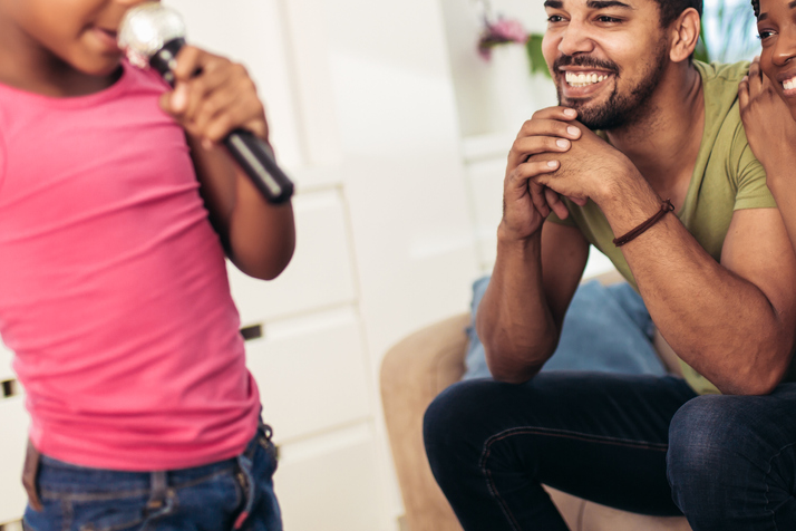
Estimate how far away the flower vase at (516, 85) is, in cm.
313.7
